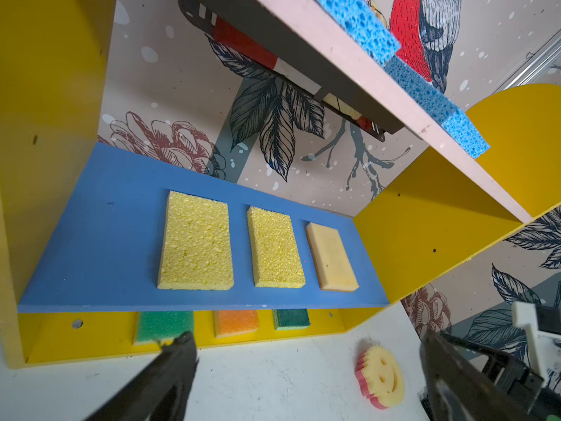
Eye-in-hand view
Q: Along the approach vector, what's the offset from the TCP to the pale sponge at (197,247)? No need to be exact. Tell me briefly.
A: It's 17 cm.
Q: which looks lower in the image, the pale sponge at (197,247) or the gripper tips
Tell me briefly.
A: The gripper tips are lower in the image.
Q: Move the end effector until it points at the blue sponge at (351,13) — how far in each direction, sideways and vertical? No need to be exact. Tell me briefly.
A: 2 cm right and 11 cm up, roughly.
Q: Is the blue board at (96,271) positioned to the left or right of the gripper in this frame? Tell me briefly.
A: Should be left.
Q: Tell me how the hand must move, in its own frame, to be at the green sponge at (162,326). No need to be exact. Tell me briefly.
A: Go 19 cm left, 19 cm down and 16 cm forward.
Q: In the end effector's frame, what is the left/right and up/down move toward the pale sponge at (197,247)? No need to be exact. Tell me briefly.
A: Go 13 cm left and 8 cm down.
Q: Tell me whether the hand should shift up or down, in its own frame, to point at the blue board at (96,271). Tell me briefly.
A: It's down in the gripper's frame.
